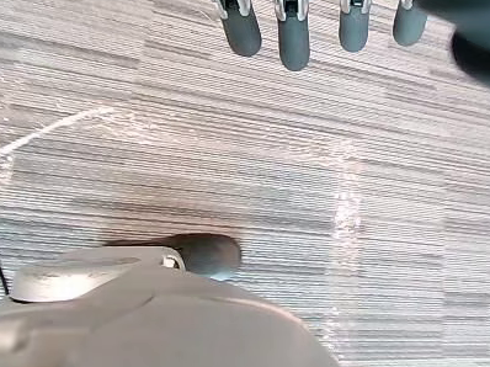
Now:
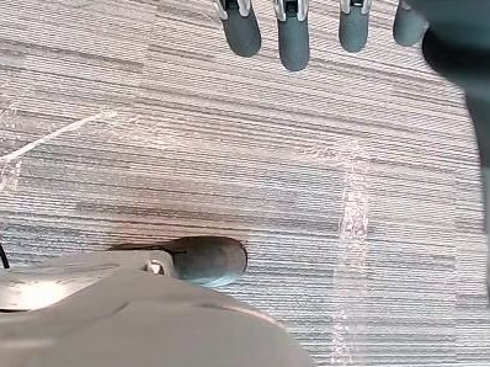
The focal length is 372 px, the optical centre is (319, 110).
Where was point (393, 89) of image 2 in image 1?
[386, 91]
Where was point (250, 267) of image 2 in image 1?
[244, 265]
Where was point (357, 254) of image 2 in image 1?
[349, 252]
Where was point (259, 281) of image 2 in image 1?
[253, 278]
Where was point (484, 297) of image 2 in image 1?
[470, 294]
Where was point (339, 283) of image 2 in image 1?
[331, 281]
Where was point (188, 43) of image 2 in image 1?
[186, 41]
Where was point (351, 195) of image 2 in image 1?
[343, 194]
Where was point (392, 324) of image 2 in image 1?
[381, 320]
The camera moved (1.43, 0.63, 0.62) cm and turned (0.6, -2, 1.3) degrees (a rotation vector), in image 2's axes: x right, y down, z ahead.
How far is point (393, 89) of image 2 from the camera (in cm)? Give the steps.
Same point in image 1: (386, 91)
Lens distortion: small
With the camera's turn undone = (386, 91) rotated by (-0.6, 2, -1.3) degrees = (399, 93)
Disparity in x = 399 - 393 = 6 px, too small to triangulate
Depth by eye: about 65.2 cm
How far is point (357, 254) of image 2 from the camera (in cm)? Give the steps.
Same point in image 1: (349, 252)
Lens distortion: small
With the camera's turn undone = (349, 252) rotated by (-0.6, 2, -1.3) degrees = (366, 256)
Disparity in x = 366 - 357 = 9 px, too small to triangulate
Depth by eye: about 57.6 cm
